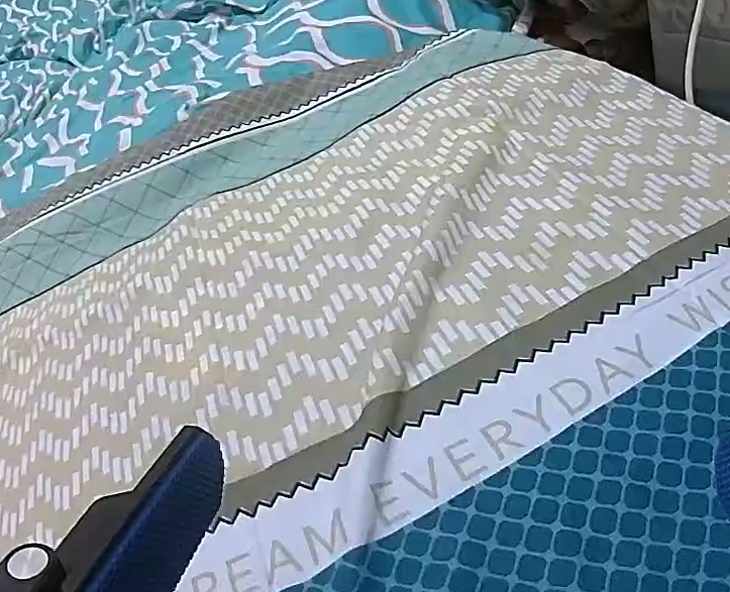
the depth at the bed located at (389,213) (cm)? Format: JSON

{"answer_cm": 39.8}

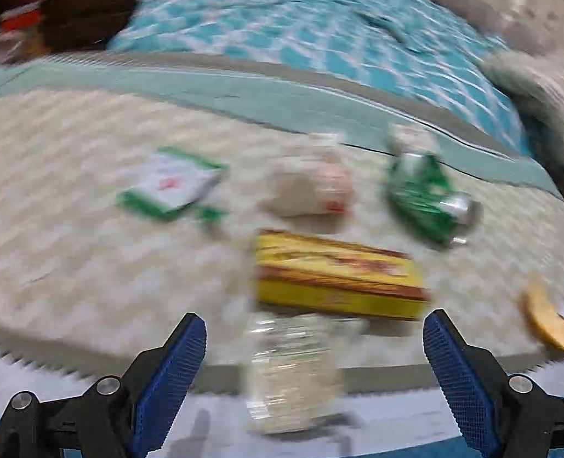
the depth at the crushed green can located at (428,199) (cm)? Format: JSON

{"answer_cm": 30.4}

